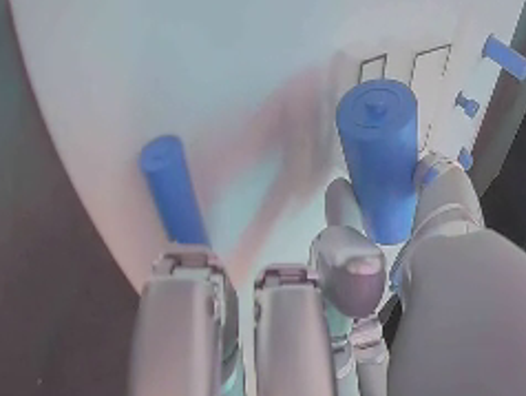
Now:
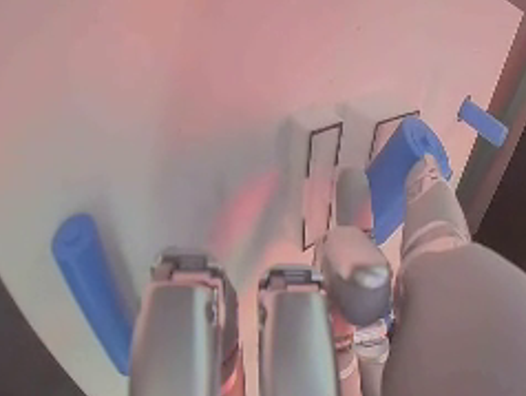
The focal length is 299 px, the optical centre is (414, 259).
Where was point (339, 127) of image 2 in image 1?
[383, 58]
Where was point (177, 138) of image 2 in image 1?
[247, 71]
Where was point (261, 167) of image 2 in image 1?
[316, 97]
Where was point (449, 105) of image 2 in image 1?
[475, 41]
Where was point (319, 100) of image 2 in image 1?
[364, 37]
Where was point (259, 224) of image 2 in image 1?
[312, 151]
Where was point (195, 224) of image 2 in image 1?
[259, 151]
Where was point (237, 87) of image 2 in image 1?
[297, 25]
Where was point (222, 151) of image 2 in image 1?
[283, 83]
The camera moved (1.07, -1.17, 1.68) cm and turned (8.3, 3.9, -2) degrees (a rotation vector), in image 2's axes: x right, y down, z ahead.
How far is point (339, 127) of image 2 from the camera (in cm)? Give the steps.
Same point in image 1: (383, 58)
Lens distortion: too large to triangulate
Depth by eye ≈ 12.1 cm
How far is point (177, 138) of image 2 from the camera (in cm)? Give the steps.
Same point in image 1: (247, 71)
Lens distortion: too large to triangulate
Depth by eye ≈ 7.2 cm
